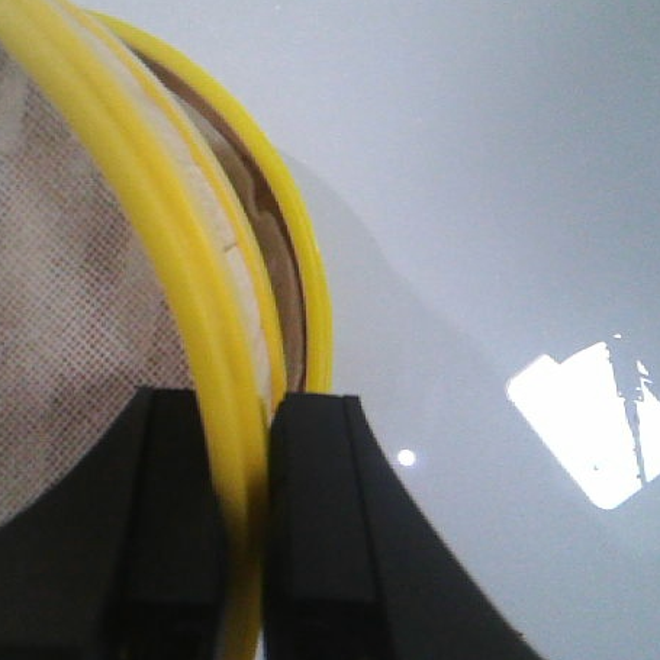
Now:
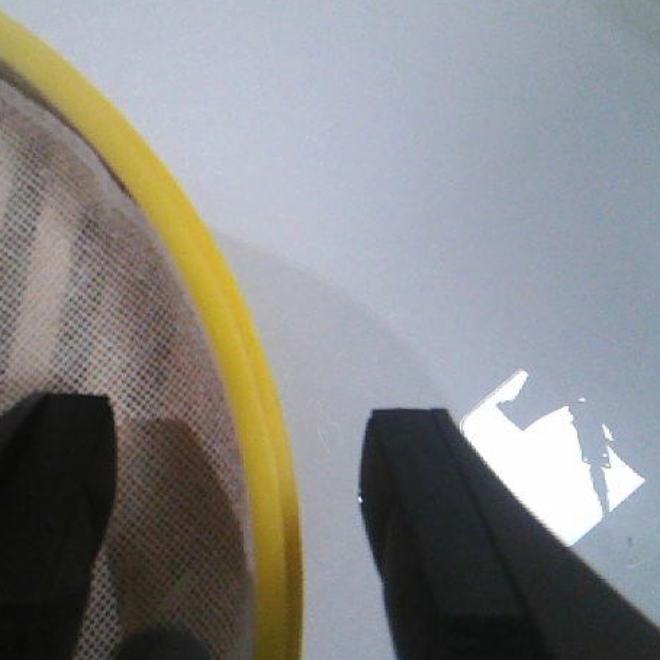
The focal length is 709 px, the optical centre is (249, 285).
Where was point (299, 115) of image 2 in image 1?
[353, 41]
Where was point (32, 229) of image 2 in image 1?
hidden
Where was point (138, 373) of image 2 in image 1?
hidden
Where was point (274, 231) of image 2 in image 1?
[329, 143]
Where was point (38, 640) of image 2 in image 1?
on the gripper
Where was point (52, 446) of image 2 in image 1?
on the gripper
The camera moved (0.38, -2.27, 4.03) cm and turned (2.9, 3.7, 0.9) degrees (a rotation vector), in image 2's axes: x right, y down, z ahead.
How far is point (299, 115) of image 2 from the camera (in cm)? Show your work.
In image 1: (353, 41)
Lens distortion: small
Corrected for the turn = (353, 41) rotated by (-2.9, -3.7, -0.9) degrees = (302, 81)
Disparity in y = 81 − 115 = -34 px
Pixels from centre = 81 − 285 = -204 px
Depth = (focal length × move down − pixels from centre × move ahead) / disparity = (709 × (-2.27) − (-204) × 4.03) / (-34) = (-1609.43 − (-822.12)) / (-34) = -787.31 / (-34) = 23.2 cm
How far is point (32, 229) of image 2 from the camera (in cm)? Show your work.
In image 1: hidden, so can't triangulate
Estimated depth ≈ 18.7 cm
